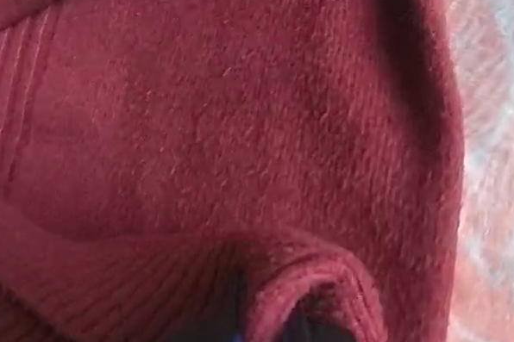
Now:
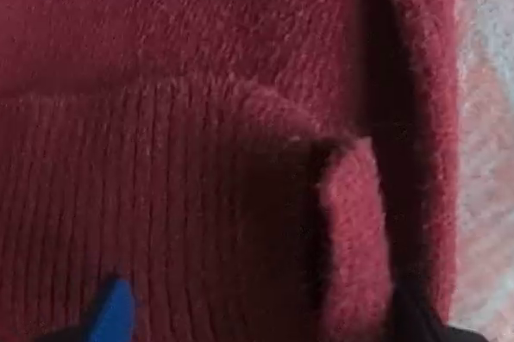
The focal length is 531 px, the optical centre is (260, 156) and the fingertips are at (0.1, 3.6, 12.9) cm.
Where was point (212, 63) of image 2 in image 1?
[277, 14]
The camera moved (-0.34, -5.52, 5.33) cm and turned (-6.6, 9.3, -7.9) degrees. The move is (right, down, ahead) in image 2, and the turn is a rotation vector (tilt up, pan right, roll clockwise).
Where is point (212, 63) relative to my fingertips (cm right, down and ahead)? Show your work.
Same point in image 1: (277, 14)
Lens distortion: small
With the camera's turn undone = (277, 14) rotated by (6.6, -9.3, 7.9) degrees = (214, -57)
Disparity in y = -57 - 63 = -120 px
Pixels from centre = -57 - 156 = -213 px
Depth = (focal length * move down - pixels from centre * move ahead) / disparity = (531 * (-5.52) - (-213) * 5.33) / (-120) = (-2931.12 - (-1135.29)) / (-120) = -1795.83 / (-120) = 15.0 cm
Right of the camera = (x - centre x) * depth / focal length = (212 - 260) * 15.0 / 531 = -1.4 cm
Down from the camera = (y - centre y) * depth / focal length = (63 - 156) * 15.0 / 531 = -2.6 cm
Offset = (right, down, depth) - fingertips = (-1.4, -2.6, 15.0) - (0.1, 3.6, 12.9) = (-1.5, -6.2, 2.1) cm
Would the fingertips close on that exact spot? no
